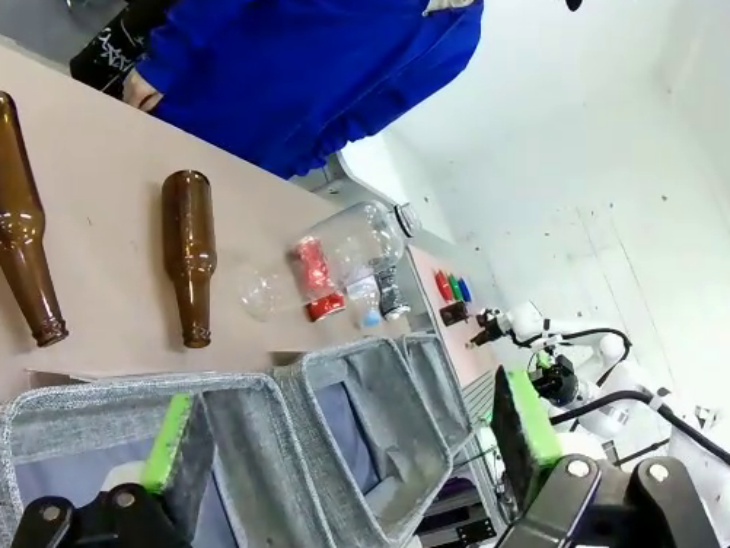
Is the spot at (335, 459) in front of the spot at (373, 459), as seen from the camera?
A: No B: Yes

B

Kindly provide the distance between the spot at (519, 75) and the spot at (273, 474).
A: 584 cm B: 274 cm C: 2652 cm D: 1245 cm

B

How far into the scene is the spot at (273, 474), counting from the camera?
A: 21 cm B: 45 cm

B

